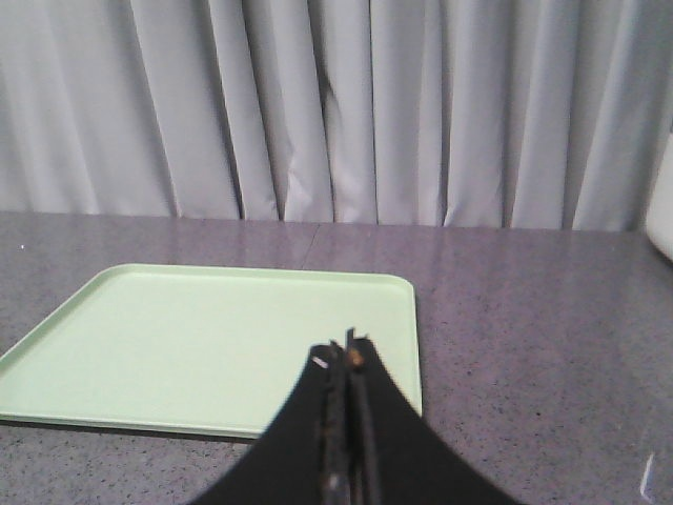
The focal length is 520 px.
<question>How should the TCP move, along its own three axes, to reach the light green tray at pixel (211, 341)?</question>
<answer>left by 0.124m; down by 0.199m; forward by 0.342m</answer>
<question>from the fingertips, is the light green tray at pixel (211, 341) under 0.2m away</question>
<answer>no</answer>
